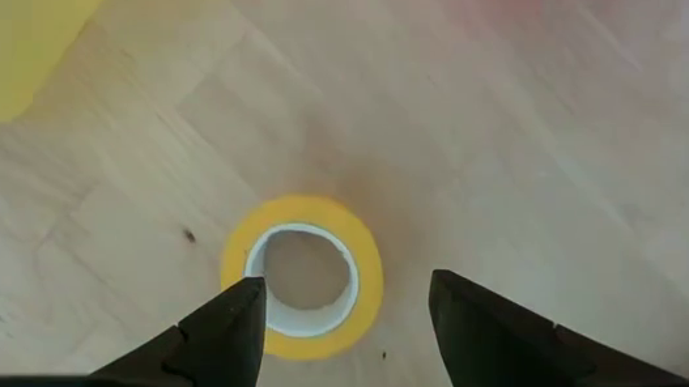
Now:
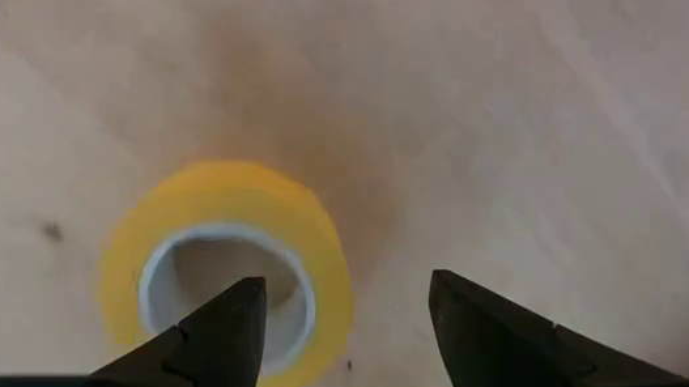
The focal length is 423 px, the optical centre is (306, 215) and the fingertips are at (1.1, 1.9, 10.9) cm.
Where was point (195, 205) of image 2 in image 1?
[285, 212]
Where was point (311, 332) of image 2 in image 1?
[352, 310]
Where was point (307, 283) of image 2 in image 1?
[354, 271]
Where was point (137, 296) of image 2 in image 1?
[246, 269]
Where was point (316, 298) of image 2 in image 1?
[359, 281]
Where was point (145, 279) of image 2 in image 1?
[250, 258]
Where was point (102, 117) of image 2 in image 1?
[234, 165]
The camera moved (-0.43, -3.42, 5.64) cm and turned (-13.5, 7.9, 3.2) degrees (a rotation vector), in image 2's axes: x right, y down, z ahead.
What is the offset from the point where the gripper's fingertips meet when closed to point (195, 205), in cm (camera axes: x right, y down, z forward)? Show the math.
Match in image 1: (285, 212)
Lens distortion: small
With the camera's turn undone = (285, 212) rotated by (13.5, -7.9, -3.2) degrees = (221, 112)
Disparity in y = 112 − 205 = -93 px
Pixels from centre = 112 − 215 = -103 px
Depth = (focal length × move down − pixels from centre × move ahead) ÷ disparity = (423 × (-3.42) − (-103) × 5.64) ÷ (-93) = (-1446.66 − (-580.92)) ÷ (-93) = -865.74 ÷ (-93) = 9.3 cm
Right of the camera = (x − centre x) × depth ÷ focal length = (195 − 306) × 9.3 ÷ 423 = -2.4 cm
Down from the camera = (y − centre y) × depth ÷ focal length = (205 − 215) × 9.3 ÷ 423 = -0.2 cm
From the fingertips = (right, down, depth) − fingertips = (-2.4, -0.2, 9.3) − (1.1, 1.9, 10.9) = (-3.5, -2.1, -1.6) cm
If I closed now, would that point be between the fingertips? no
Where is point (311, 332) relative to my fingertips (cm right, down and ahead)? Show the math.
Match in image 1: (352, 310)
Lens distortion: small
With the camera's turn undone = (352, 310) rotated by (13.5, -7.9, -3.2) degrees = (295, 207)
Disparity in y = 207 − 332 = -125 px
Pixels from centre = 207 − 215 = -8 px
Depth = (focal length × move down − pixels from centre × move ahead) ÷ disparity = (423 × (-3.42) − (-8) × 5.64) ÷ (-125) = (-1446.66 − (-45.12)) ÷ (-125) = -1401.54 ÷ (-125) = 11.2 cm
Right of the camera = (x − centre x) × depth ÷ focal length = (311 − 306) × 11.2 ÷ 423 = 0.1 cm
Down from the camera = (y − centre y) × depth ÷ focal length = (332 − 215) × 11.2 ÷ 423 = 3.1 cm
From the fingertips = (right, down, depth) − fingertips = (0.1, 3.1, 11.2) − (1.1, 1.9, 10.9) = (-1.0, 1.2, 0.3) cm
If I closed now, would that point be between the fingertips? maybe
